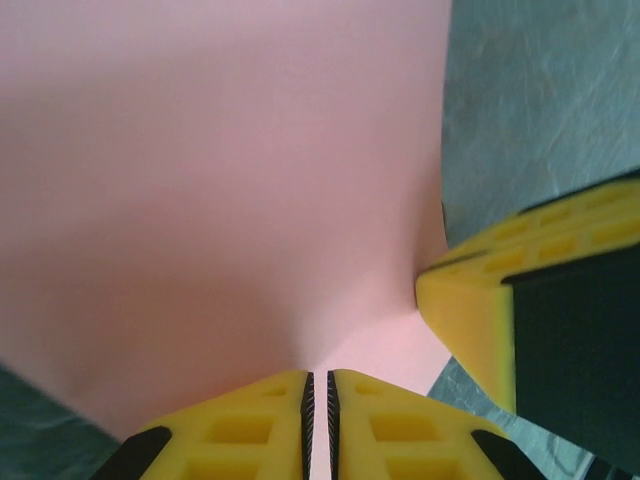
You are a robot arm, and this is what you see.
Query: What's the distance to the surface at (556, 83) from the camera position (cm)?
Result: Approx. 15.7 cm
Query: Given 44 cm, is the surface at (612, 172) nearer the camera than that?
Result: Yep
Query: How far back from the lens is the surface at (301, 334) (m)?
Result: Approx. 0.098 m
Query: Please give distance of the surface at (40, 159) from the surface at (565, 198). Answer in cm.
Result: Approx. 12.7 cm
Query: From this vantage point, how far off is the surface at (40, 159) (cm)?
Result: Approx. 6.0 cm
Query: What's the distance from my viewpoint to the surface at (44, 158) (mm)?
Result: Approx. 61 mm
